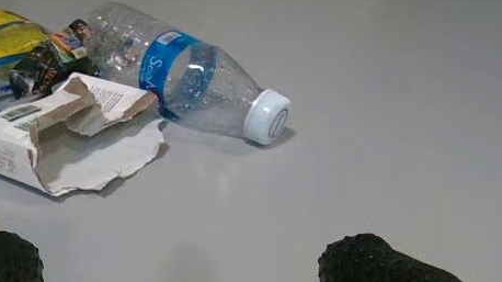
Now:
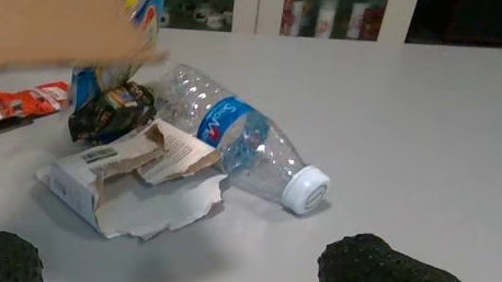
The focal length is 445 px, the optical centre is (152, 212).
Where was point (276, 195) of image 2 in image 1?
[236, 128]
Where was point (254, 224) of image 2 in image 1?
[214, 161]
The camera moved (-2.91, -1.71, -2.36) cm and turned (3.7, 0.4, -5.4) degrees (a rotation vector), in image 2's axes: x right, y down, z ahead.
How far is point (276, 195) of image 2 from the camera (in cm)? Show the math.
In image 1: (236, 128)
Lens distortion: small
With the camera's turn undone = (236, 128) rotated by (-3.7, -0.4, 5.4) degrees = (238, 165)
Disparity in x = 238 - 276 = -38 px
Pixels from centre = 238 - 152 = 86 px
Depth = (focal length * move right - pixels from centre * move ahead) / disparity = (445 * (-2.91) - 86 * (-2.36)) / (-38) = (-1294.95 - (-202.96)) / (-38) = -1091.99 / (-38) = 28.7 cm
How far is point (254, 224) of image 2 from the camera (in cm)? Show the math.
In image 1: (214, 161)
Lens distortion: small
With the camera's turn undone = (214, 161) rotated by (-3.7, -0.4, 5.4) degrees = (214, 196)
Disparity in x = 214 - 254 = -40 px
Pixels from centre = 214 - 152 = 62 px
Depth = (focal length * move right - pixels from centre * move ahead) / disparity = (445 * (-2.91) - 62 * (-2.36)) / (-40) = (-1294.95 - (-146.32)) / (-40) = -1148.63 / (-40) = 28.7 cm
